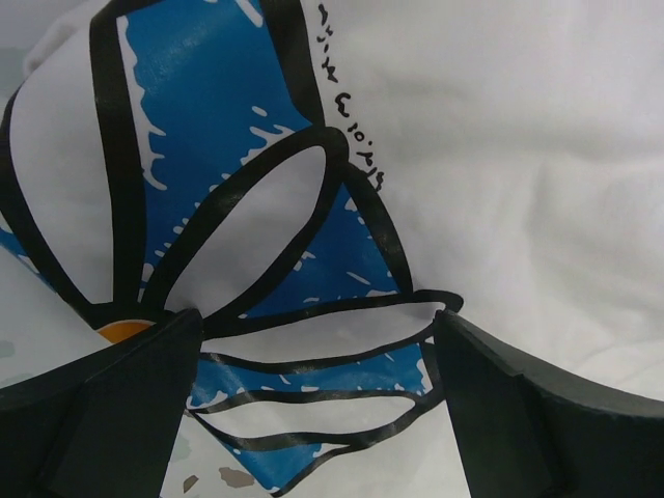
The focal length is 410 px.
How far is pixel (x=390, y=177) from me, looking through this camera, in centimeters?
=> 14.4
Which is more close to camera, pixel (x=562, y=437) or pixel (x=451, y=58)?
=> pixel (x=562, y=437)
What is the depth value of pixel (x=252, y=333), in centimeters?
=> 16.0
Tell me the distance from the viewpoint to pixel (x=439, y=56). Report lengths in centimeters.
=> 12.9
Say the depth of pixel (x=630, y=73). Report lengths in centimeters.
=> 14.4
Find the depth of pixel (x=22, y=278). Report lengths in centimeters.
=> 13.3
